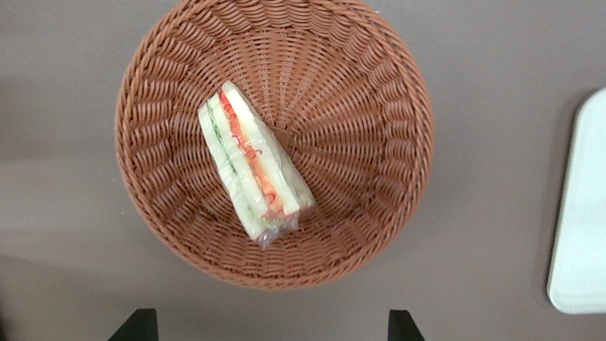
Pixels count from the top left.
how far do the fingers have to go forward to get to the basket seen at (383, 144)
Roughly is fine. Close to 10 inches.
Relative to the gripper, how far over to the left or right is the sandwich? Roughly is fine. Roughly 1 inch to the left for the sandwich.
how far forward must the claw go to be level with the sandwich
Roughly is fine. It's 7 inches.
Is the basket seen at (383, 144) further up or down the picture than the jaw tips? The basket seen at (383, 144) is further up in the picture.
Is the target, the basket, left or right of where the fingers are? I'm going with right.
